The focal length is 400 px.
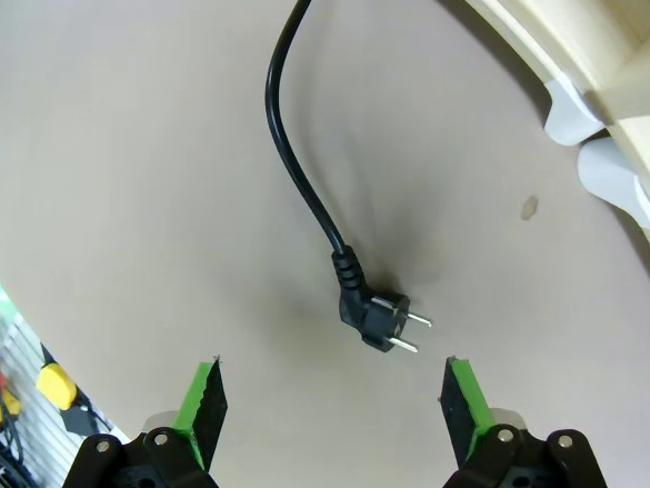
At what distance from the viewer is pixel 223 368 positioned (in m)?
0.273

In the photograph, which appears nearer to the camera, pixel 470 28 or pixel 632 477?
pixel 470 28

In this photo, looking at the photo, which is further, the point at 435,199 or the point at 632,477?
the point at 632,477

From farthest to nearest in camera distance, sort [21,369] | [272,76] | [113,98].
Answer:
[21,369]
[113,98]
[272,76]

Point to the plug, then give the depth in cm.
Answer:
(378, 318), 22.2 cm

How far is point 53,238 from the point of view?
0.887 feet

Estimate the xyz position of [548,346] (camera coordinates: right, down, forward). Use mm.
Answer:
(156, 70, 247)

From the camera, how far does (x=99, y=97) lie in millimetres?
248

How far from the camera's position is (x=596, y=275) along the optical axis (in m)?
0.235

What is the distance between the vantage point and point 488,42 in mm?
217

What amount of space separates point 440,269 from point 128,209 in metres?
0.214

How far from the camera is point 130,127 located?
0.249 metres

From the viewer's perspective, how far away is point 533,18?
15.4cm

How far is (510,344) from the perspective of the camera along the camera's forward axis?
249 mm

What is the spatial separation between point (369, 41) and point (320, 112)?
5.5 cm

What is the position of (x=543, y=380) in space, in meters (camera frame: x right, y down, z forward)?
(0.159, 0.098, 0.251)

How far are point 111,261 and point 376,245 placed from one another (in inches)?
7.45

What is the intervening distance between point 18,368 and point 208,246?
494mm
